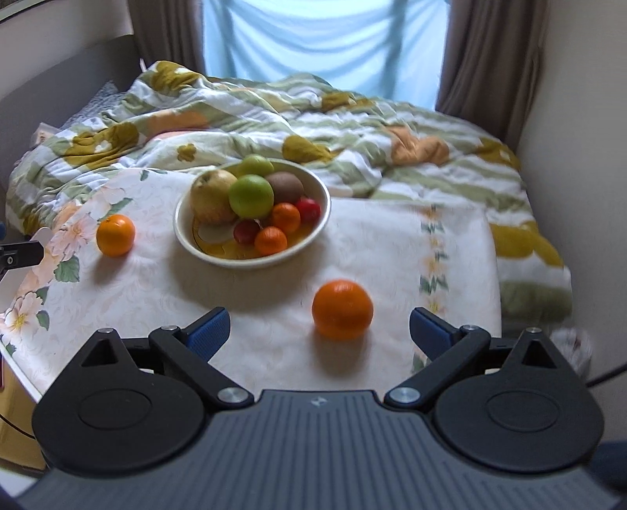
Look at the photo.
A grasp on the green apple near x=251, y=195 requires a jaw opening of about 0.051 m.
